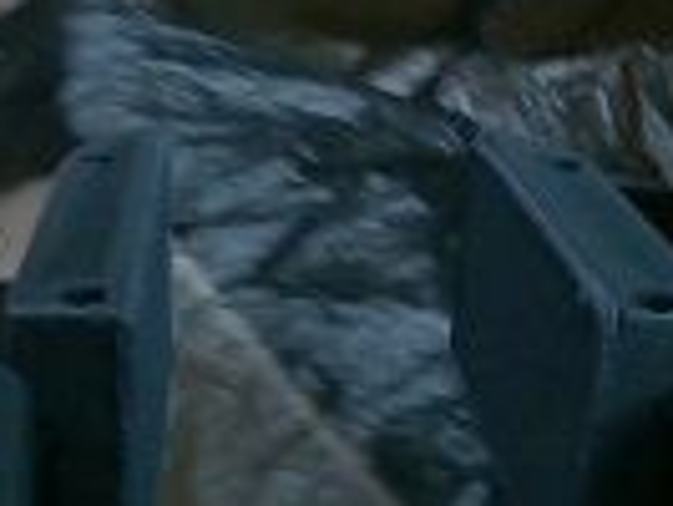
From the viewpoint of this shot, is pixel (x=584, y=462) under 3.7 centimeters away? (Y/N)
N
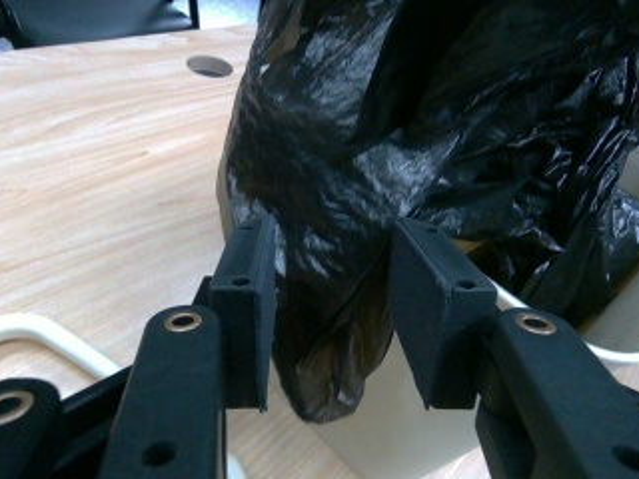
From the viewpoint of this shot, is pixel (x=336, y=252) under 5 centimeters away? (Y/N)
N
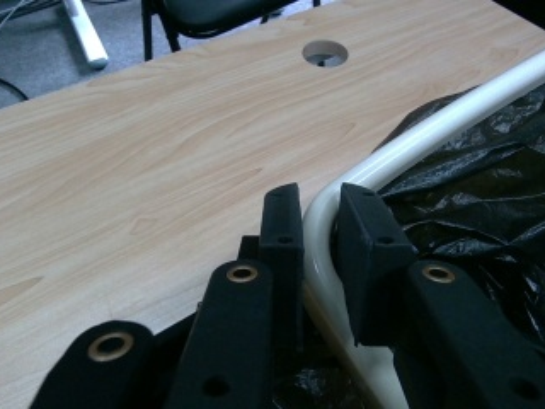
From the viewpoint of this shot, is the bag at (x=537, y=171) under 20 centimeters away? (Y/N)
Y
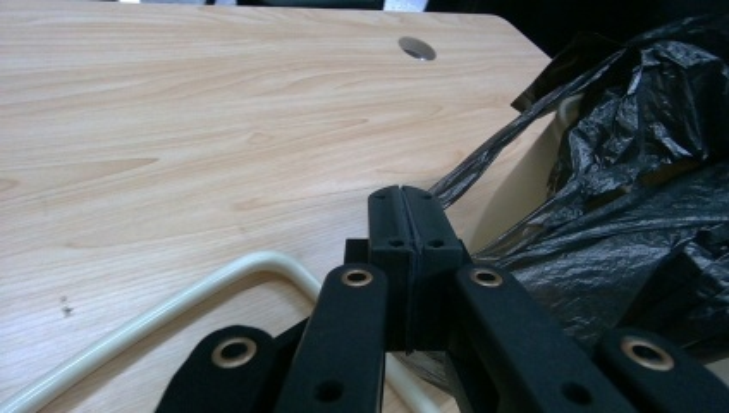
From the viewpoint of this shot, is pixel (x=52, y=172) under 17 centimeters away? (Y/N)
N
